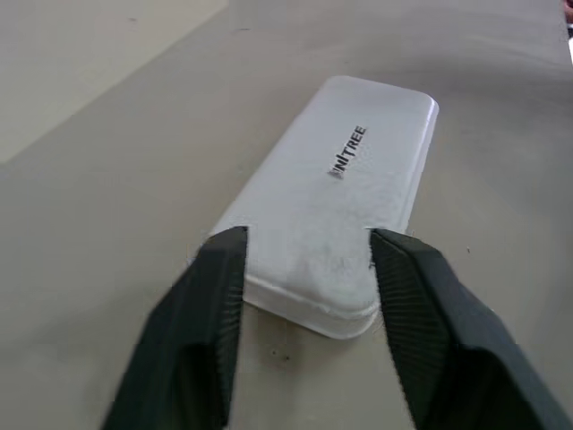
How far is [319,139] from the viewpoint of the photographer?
0.665 ft

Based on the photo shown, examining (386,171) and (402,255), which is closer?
(402,255)

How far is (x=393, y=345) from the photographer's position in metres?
0.083

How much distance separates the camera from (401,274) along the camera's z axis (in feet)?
0.256

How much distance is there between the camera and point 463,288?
67 millimetres

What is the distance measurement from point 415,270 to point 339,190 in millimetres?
104

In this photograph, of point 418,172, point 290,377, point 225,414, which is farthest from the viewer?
point 418,172

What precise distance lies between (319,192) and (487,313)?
0.376 ft

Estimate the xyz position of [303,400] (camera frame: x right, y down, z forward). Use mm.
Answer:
(7, 71, 135)

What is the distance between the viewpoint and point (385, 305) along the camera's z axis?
91 mm

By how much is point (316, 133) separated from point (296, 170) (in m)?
0.036

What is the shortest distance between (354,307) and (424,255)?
61 millimetres

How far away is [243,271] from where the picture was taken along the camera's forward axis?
0.277 feet

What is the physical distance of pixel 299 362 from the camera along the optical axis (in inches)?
5.85

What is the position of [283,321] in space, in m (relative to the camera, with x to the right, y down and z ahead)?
(-0.001, 0.048, 0.161)

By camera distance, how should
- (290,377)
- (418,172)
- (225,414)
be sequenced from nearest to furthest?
(225,414)
(290,377)
(418,172)

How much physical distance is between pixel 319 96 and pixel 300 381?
0.176 metres

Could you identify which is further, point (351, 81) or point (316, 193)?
point (351, 81)

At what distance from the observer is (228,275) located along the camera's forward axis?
71 mm

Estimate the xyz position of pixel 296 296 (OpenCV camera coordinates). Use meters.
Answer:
(0.004, 0.031, 0.136)

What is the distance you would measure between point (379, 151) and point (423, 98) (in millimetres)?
72

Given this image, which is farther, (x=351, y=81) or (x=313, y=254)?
(x=351, y=81)

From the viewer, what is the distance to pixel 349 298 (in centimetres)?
13.2
